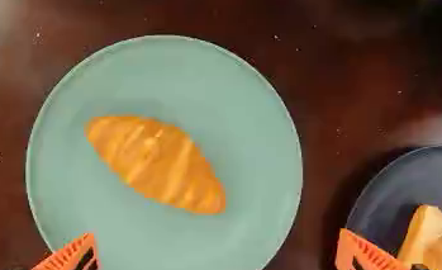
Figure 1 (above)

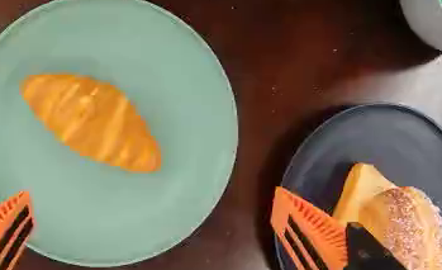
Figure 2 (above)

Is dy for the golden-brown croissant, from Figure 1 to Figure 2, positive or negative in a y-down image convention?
Negative.
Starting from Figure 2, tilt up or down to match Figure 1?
Up.
